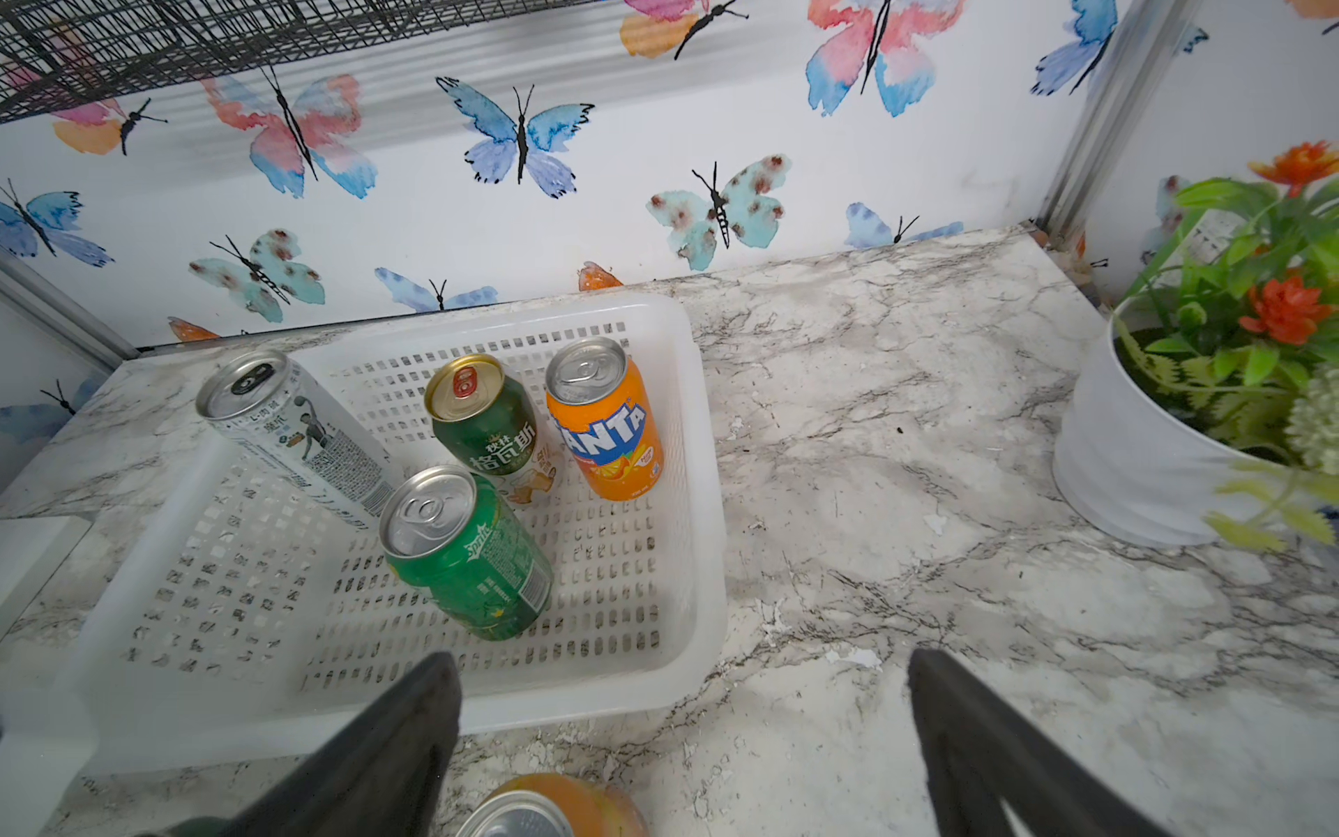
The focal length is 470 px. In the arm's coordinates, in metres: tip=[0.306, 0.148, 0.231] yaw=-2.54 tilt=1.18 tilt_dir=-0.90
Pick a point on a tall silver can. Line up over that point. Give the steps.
Tall silver can: at (262, 399)
Going straight down, the gripper lands at: (730, 788)
Offset right in the image ≈ -0.256 m
Offset up in the image ≈ 0.160 m
Image right, in the arm's axes = (cos(yaw), sin(yaw)) = (cos(-2.54), sin(-2.54)) = (-0.824, -0.566)
Image up, in the arm's axes = (-sin(yaw), cos(yaw)) = (0.566, -0.824)
Move = offset right × image right + offset up × image up = -0.256 × (-0.824, -0.566) + 0.160 × (0.566, -0.824) = (0.302, 0.013) m
Goal = tip + move = (0.306, 0.148) + (0.302, 0.013) = (0.608, 0.161) m
Distance to move = √(0.302² + 0.013²) = 0.302 m
Lined up before the move (within 0.02 m)? 0.302 ≥ 0.02, so no
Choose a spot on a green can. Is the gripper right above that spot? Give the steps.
Green can: at (457, 545)
Going straight down, the gripper lands at: (730, 788)
Offset right in the image ≈ -0.128 m
Offset up in the image ≈ 0.086 m
Image right, in the arm's axes = (cos(yaw), sin(yaw)) = (cos(-2.54), sin(-2.54)) = (-0.824, -0.566)
Image up, in the arm's axes = (-sin(yaw), cos(yaw)) = (0.566, -0.824)
Move = offset right × image right + offset up × image up = -0.128 × (-0.824, -0.566) + 0.086 × (0.566, -0.824) = (0.154, 0.002) m
Goal = tip + move = (0.306, 0.148) + (0.154, 0.002) = (0.460, 0.150) m
Distance to move = √(0.154² + 0.002²) = 0.154 m
Lined up (within 0.02 m)? 0.154 ≥ 0.02, so no
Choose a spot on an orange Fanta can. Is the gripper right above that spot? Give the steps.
Orange Fanta can: at (593, 379)
Going straight down, the gripper lands at: (730, 788)
Offset right in the image ≈ -0.066 m
Offset up in the image ≈ 0.183 m
Image right, in the arm's axes = (cos(yaw), sin(yaw)) = (cos(-2.54), sin(-2.54)) = (-0.824, -0.566)
Image up, in the arm's axes = (-sin(yaw), cos(yaw)) = (0.566, -0.824)
Move = offset right × image right + offset up × image up = -0.066 × (-0.824, -0.566) + 0.183 × (0.566, -0.824) = (0.158, -0.113) m
Goal = tip + move = (0.306, 0.148) + (0.158, -0.113) = (0.464, 0.035) m
Distance to move = √(0.158² + (-0.113)²) = 0.194 m
Lined up (within 0.02 m)? 0.194 ≥ 0.02, so no
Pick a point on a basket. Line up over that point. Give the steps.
Basket: at (253, 626)
Going straight down, the gripper lands at: (730, 788)
Offset right in the image ≈ -0.301 m
Offset up in the image ≈ 0.074 m
Image right, in the arm's axes = (cos(yaw), sin(yaw)) = (cos(-2.54), sin(-2.54)) = (-0.824, -0.566)
Image up, in the arm's axes = (-sin(yaw), cos(yaw)) = (0.566, -0.824)
Move = offset right × image right + offset up × image up = -0.301 × (-0.824, -0.566) + 0.074 × (0.566, -0.824) = (0.290, 0.109) m
Goal = tip + move = (0.306, 0.148) + (0.290, 0.109) = (0.596, 0.257) m
Distance to move = √(0.290² + 0.109²) = 0.310 m
Lined up before the move (within 0.02 m)? 0.310 ≥ 0.02, so no
